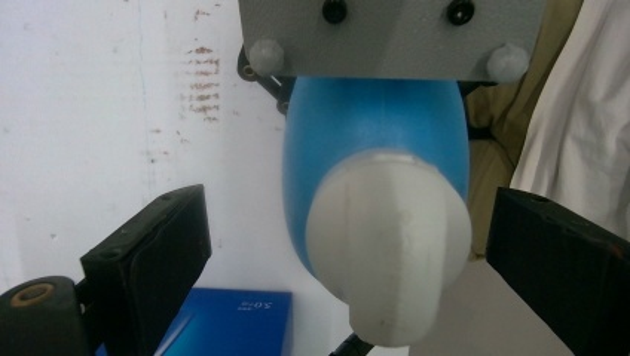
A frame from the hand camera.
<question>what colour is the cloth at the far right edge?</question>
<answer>white or off-white</answer>
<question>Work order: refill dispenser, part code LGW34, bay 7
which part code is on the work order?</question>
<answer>LGW34</answer>
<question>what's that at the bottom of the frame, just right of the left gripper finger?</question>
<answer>It's a flat-looking blue box with small print on it.</answer>
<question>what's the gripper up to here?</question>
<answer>reaching to grasp a bottle</answer>
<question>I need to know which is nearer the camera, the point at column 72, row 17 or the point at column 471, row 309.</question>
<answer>point at column 72, row 17</answer>
